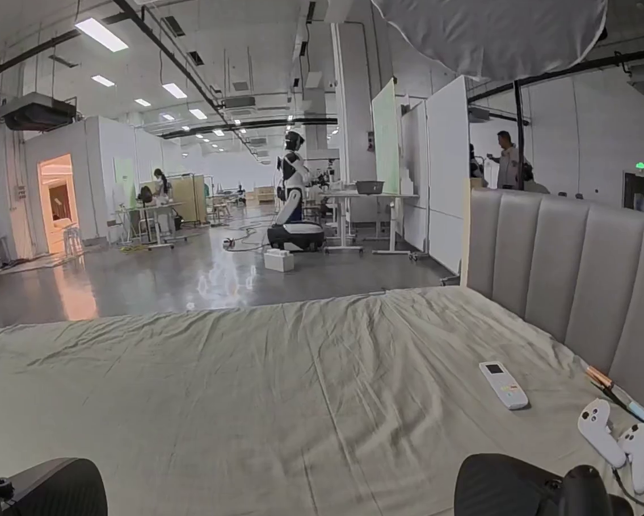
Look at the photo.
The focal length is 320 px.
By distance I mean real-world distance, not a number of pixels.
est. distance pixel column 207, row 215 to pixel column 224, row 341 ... 6.22 m.
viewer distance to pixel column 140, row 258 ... 4.48 m.
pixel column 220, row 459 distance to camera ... 0.38 m.
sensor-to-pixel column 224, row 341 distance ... 0.75 m.
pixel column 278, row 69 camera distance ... 6.73 m.
